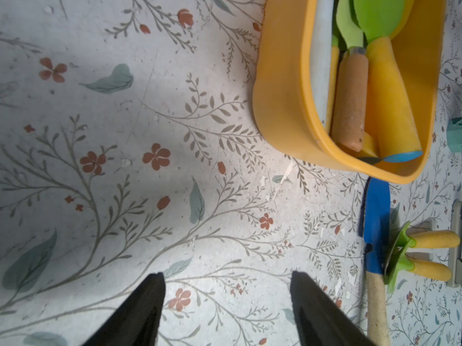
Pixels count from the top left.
Q1. In the wrist camera image, what side-to-side and up-down translation aligns the tool tip with the wooden handle seen at [349, 111] in inches?
A1. 3.9 in right and 2.3 in up

Q2. Tell me the along-axis distance from the gripper's tips to the wooden handle seen at [349, 111]. I need it in inches.
A2. roughly 3.8 in

